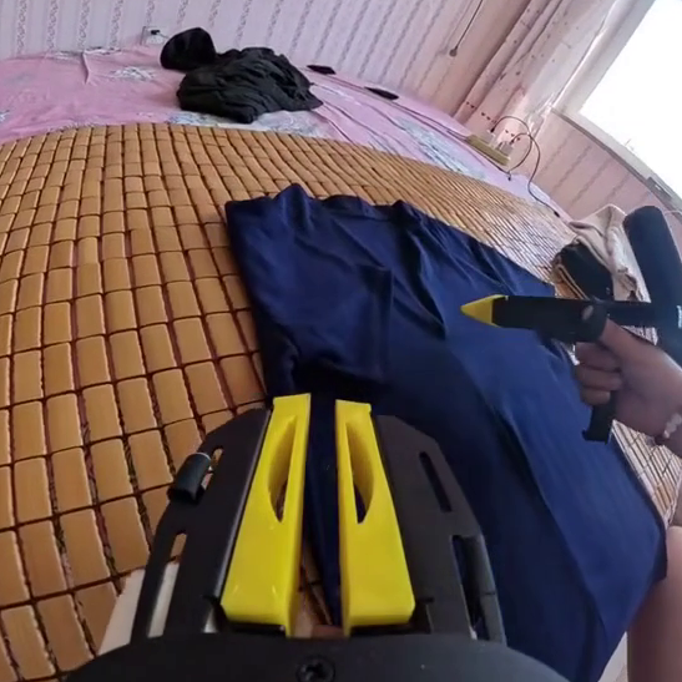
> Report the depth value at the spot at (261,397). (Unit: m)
0.230
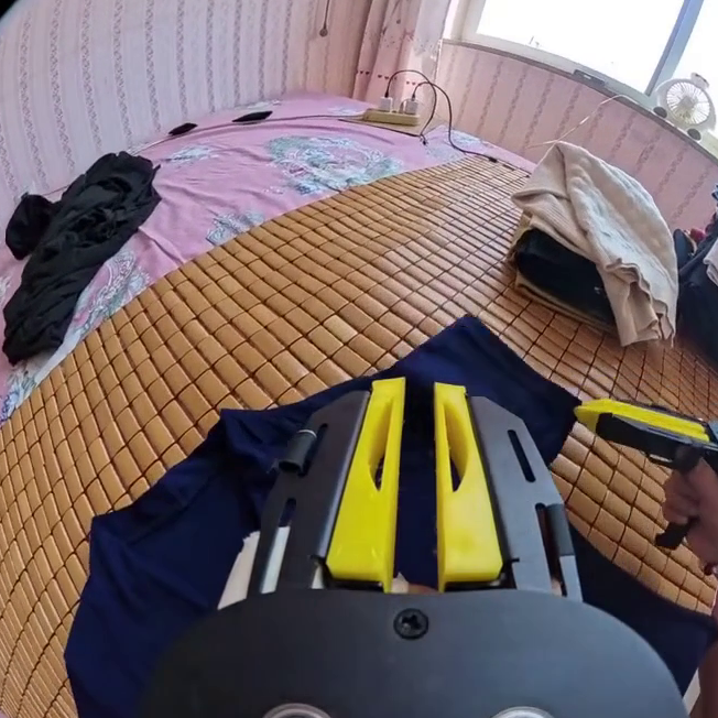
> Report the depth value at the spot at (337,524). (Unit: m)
0.069
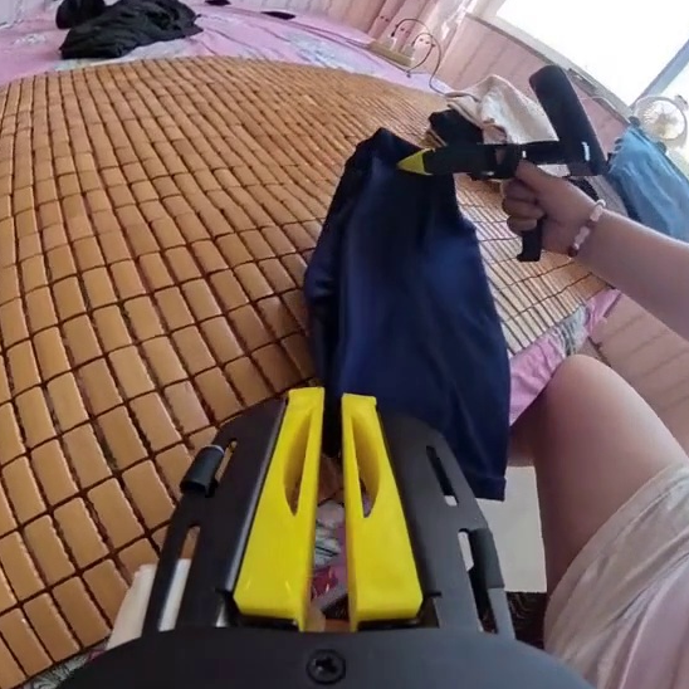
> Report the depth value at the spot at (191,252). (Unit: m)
0.291
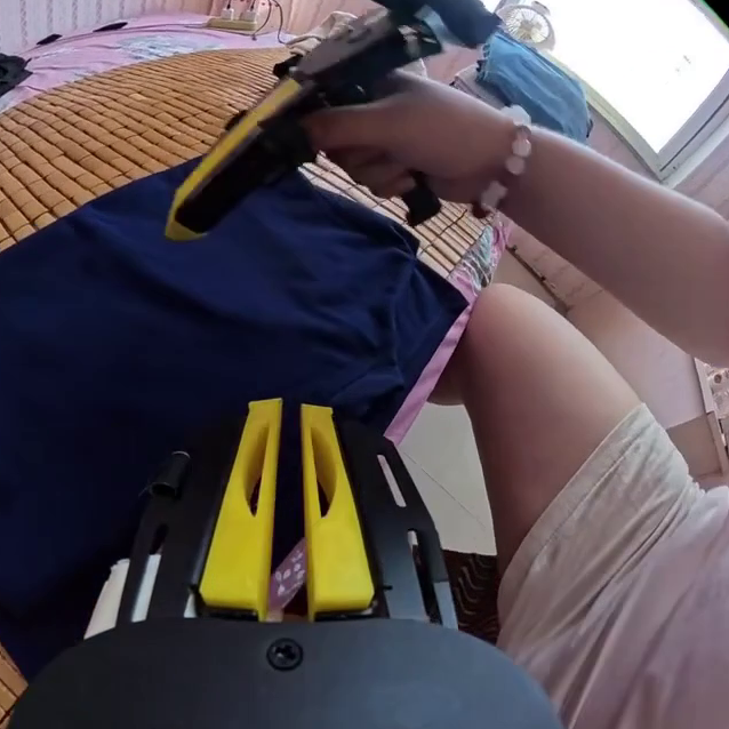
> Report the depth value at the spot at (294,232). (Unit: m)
0.296
